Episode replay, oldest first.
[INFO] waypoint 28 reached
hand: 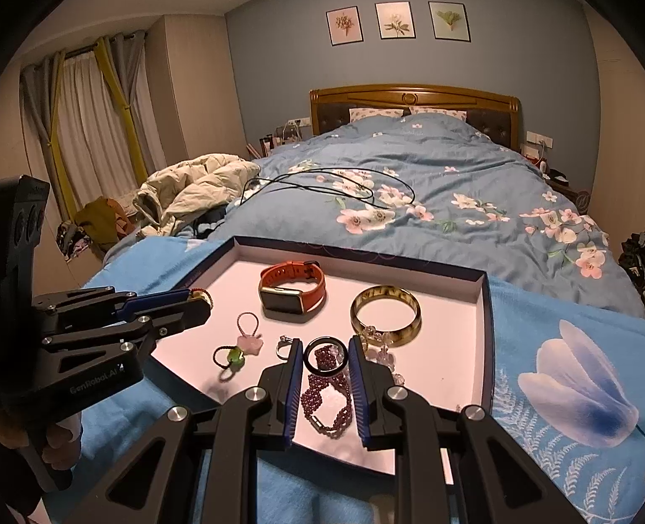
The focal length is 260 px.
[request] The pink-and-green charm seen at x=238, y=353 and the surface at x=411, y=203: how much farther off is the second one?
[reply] The surface at x=411, y=203 is farther by 496 millimeters.
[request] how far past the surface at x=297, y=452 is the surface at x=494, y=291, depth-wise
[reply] Roughly 84 millimeters farther from the camera.
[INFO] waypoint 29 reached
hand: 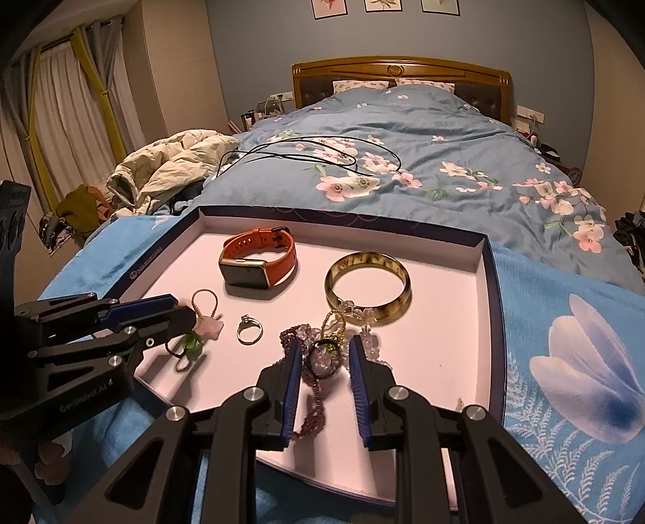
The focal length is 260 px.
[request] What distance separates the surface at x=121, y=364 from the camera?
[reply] Somewhere near 79 millimeters.
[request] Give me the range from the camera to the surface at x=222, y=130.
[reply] Somewhere near 2462 millimeters.
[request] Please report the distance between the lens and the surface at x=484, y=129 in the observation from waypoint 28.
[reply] Estimated at 1502 millimeters.
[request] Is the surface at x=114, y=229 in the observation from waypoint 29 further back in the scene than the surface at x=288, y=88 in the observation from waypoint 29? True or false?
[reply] False.
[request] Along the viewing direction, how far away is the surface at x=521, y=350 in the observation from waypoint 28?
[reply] Maybe 158 millimeters.
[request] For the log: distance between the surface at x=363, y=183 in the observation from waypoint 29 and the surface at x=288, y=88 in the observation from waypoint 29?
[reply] roughly 2177 millimeters
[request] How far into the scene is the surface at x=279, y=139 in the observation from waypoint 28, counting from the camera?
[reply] Depth: 2328 millimeters.
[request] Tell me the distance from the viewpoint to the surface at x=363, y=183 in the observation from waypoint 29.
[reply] About 528 millimeters from the camera.
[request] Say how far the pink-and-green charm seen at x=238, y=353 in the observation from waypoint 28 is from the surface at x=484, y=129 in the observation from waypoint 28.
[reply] Close to 2169 millimeters.
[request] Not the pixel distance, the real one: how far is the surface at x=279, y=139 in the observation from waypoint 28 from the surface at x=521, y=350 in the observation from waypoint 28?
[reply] 2593 millimeters or so.
